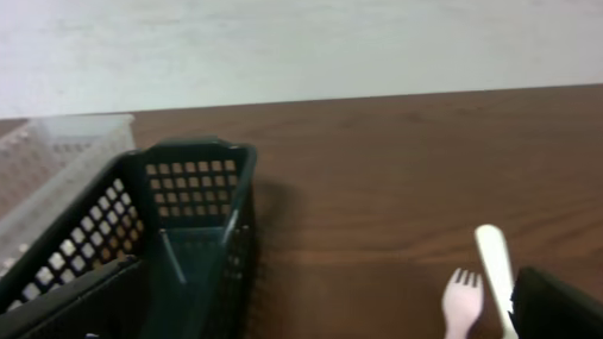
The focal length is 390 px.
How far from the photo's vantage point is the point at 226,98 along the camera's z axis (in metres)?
0.62

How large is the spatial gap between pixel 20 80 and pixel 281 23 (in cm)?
42.9

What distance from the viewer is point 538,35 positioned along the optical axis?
52.7 centimetres

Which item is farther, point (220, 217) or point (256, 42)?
point (256, 42)

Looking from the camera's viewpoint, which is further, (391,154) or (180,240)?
(391,154)

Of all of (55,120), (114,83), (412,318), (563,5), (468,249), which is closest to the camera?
(412,318)

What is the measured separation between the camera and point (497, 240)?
321 mm

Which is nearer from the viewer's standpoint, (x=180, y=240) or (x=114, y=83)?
(x=180, y=240)

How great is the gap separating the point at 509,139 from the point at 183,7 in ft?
1.54

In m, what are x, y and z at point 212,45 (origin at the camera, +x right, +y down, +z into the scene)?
(-0.130, -0.182, 0.569)

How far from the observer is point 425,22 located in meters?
0.53

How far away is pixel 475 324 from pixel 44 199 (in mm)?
333

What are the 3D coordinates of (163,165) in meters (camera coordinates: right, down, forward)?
(-0.131, -0.004, 0.378)

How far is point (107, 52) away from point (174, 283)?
0.42 meters

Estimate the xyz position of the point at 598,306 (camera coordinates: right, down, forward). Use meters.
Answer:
(0.055, 0.026, 0.069)

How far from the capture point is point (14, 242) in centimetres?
28.6

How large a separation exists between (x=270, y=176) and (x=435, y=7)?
1.087ft

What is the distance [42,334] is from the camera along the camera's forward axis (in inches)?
2.67

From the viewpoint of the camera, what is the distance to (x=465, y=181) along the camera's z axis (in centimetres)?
39.7

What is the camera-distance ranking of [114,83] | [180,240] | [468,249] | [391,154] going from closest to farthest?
[468,249]
[180,240]
[391,154]
[114,83]

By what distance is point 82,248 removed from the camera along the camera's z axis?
0.952 ft

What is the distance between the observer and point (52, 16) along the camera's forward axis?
566 millimetres

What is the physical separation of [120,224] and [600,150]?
1.651ft
